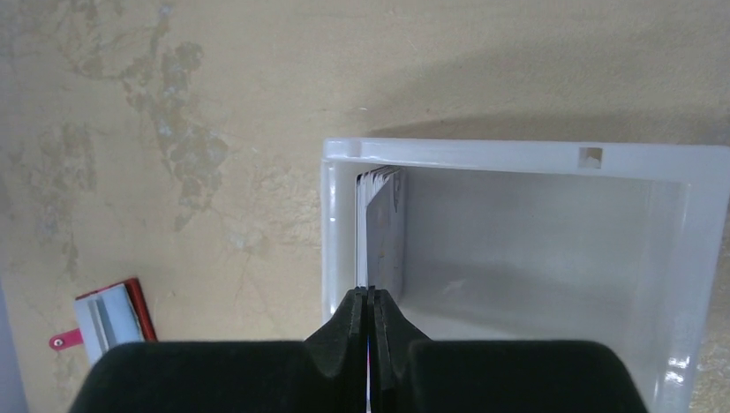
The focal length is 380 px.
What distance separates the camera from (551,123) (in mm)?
192

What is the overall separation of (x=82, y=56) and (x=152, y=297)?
271mm

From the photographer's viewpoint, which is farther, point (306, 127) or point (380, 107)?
point (306, 127)

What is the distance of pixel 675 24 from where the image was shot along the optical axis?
0.162m

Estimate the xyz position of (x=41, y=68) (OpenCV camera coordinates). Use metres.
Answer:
(-0.392, -0.168, 0.472)

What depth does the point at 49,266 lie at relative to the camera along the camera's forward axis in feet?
1.801

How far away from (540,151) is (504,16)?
77 millimetres

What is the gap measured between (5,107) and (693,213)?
760 mm

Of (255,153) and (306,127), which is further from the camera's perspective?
(255,153)

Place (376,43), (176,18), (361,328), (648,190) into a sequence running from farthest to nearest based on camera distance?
(176,18)
(376,43)
(648,190)
(361,328)

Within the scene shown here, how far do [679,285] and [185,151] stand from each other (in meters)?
0.364

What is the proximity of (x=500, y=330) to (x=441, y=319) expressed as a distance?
0.120 ft

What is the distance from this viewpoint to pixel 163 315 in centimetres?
41.1

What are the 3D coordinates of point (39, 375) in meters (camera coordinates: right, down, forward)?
(-0.541, 0.281, 0.639)

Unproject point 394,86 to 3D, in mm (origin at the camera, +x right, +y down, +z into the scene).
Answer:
(18, -74, 235)

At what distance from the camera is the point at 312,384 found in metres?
0.039

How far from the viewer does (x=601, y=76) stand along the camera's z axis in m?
0.179

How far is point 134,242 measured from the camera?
0.419 metres

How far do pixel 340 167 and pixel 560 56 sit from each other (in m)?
0.141

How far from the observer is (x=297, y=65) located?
271 millimetres

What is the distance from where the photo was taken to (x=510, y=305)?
21.6 centimetres

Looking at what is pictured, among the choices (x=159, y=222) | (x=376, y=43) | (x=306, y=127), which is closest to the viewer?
(x=376, y=43)

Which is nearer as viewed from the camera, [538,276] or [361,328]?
[361,328]
